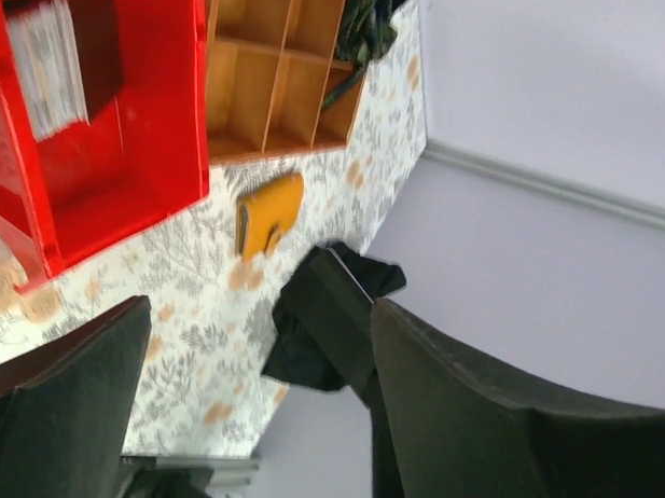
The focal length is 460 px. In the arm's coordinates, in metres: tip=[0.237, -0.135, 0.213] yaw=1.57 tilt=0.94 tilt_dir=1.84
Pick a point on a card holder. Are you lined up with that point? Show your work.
Card holder: at (271, 213)
Spot straight below the gripper: (34, 179)
Gap right in the picture ≈ 0.264 m
Gap up in the picture ≈ -0.185 m
Picture right, in the arm's axes = (cos(yaw), sin(yaw)) = (cos(1.57), sin(1.57)) = (0.001, 1.000)
Picture up, in the arm's axes = (-sin(yaw), cos(yaw)) = (-1.000, 0.001)
Move = gap right × picture right + gap up × picture up = 0.264 × (0.001, 1.000) + (-0.185) × (-1.000, 0.001) = (0.185, 0.264) m
Target = tip + move = (0.237, -0.135) + (0.185, 0.264) = (0.422, 0.129) m
Distance to move = √(0.185² + 0.264²) = 0.322 m
Lined up (within 0.02 m)? 0.322 ≥ 0.02, so no
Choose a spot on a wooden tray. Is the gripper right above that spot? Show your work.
Wooden tray: at (273, 87)
Spot straight below the gripper: (34, 179)
Gap right in the picture ≈ 0.221 m
Gap up in the picture ≈ -0.024 m, after correcting for the viewing angle (in raw pixels, the point is above the landing spot)
Picture right, in the arm's axes = (cos(yaw), sin(yaw)) = (cos(1.57), sin(1.57)) = (0.001, 1.000)
Picture up, in the arm's axes = (-sin(yaw), cos(yaw)) = (-1.000, 0.001)
Move = gap right × picture right + gap up × picture up = 0.221 × (0.001, 1.000) + (-0.024) × (-1.000, 0.001) = (0.024, 0.221) m
Target = tip + move = (0.237, -0.135) + (0.024, 0.221) = (0.261, 0.086) m
Distance to move = √(0.024² + 0.221²) = 0.222 m
Lined up (within 0.02 m)? 0.222 ≥ 0.02, so no
